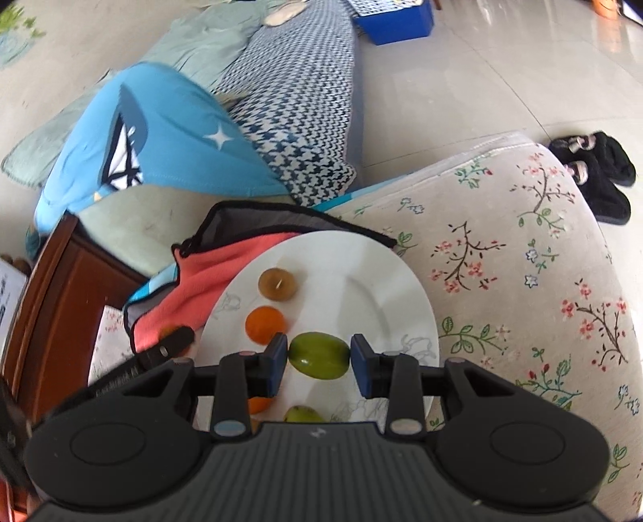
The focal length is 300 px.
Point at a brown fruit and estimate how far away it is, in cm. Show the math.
Position in the image: (277, 285)
Opposite edges: (259, 278), (296, 291)
Apparent size = sqrt((296 - 259)^2 + (291 - 278)^2) = 39 px
True size: about 3.0 cm
Depth = focal length * true size / apparent size = 300 * 3.0 / 39 = 23.1 cm
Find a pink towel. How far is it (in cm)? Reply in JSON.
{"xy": [206, 274], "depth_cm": 28.1}
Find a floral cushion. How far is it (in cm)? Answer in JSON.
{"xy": [498, 234], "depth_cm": 18.1}
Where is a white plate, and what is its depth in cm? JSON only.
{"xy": [356, 287], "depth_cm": 20.8}
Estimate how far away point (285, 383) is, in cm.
20.5
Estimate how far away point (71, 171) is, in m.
0.261
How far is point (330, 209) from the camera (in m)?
0.280
